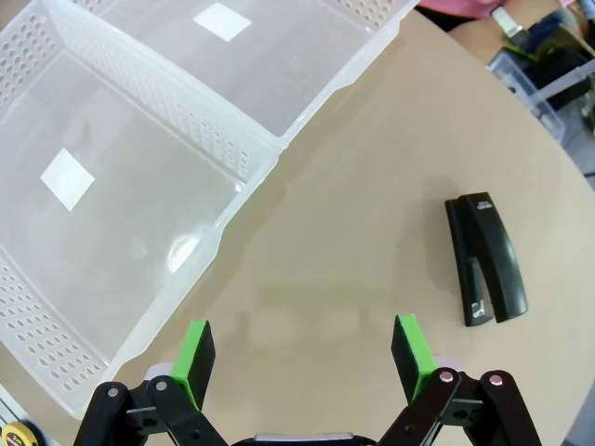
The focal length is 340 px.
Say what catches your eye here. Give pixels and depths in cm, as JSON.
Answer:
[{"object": "stapler", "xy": [488, 261], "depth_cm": 24.5}]

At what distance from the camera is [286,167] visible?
0.27m

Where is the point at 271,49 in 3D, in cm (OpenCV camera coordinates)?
(-2.5, -16.9, 28.6)

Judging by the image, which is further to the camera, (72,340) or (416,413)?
(72,340)

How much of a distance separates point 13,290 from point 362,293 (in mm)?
290

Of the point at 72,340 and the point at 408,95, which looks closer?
the point at 72,340

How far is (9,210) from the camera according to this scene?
228 mm

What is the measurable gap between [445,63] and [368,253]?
0.23 m

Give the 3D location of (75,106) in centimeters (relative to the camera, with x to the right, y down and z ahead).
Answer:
(-20.4, -11.4, 25.0)

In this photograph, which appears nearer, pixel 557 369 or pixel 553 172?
pixel 557 369

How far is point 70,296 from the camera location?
230mm

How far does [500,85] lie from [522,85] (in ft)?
5.00

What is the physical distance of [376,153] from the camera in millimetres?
289

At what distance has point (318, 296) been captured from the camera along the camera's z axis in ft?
0.86

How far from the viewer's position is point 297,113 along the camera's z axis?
0.913 ft

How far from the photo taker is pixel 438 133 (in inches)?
11.93

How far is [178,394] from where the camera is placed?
0.09 meters

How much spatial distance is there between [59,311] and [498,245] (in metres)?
0.37
